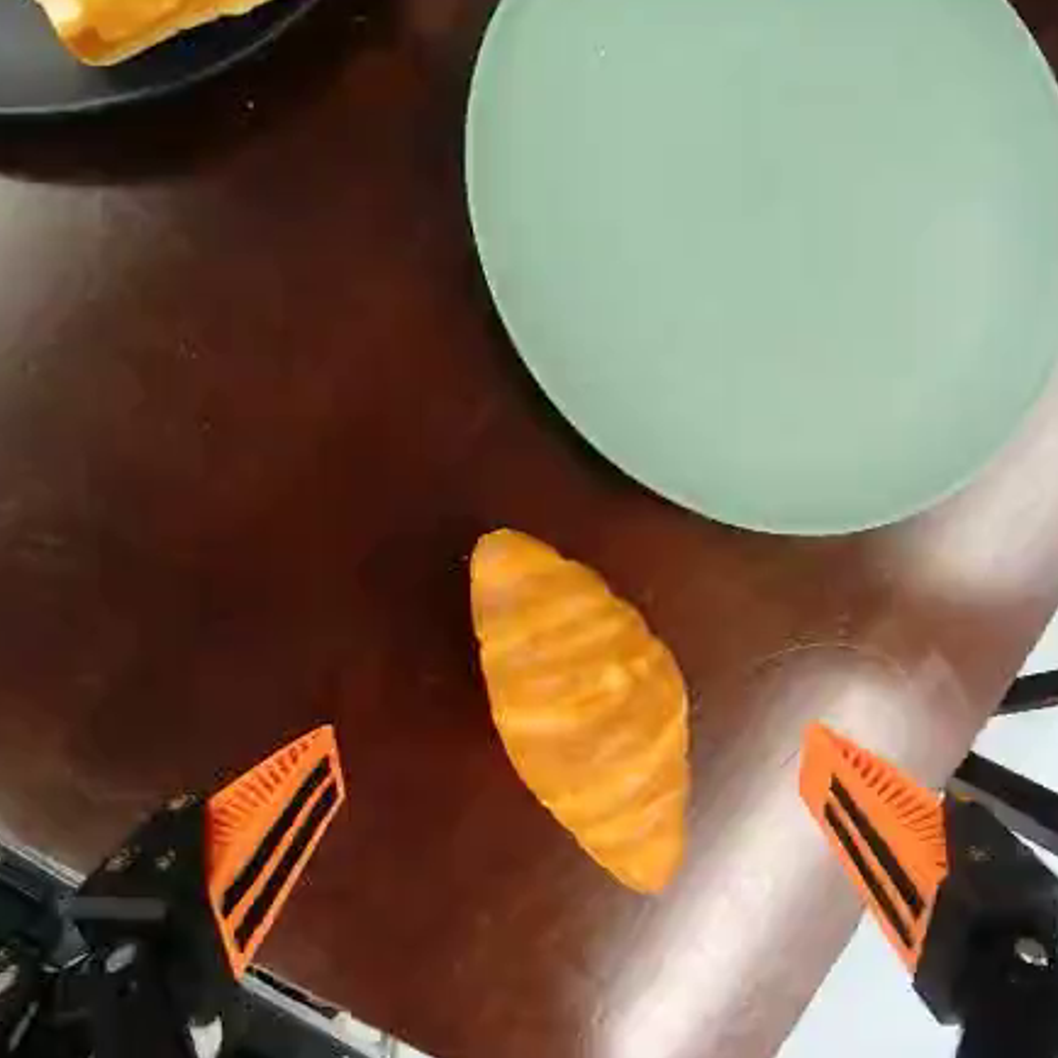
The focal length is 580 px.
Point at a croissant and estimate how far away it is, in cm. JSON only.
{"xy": [586, 693], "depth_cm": 18.7}
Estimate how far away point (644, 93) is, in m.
0.215
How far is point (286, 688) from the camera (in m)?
0.212
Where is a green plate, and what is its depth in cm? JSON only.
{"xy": [781, 218], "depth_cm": 22.8}
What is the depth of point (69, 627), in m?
0.200
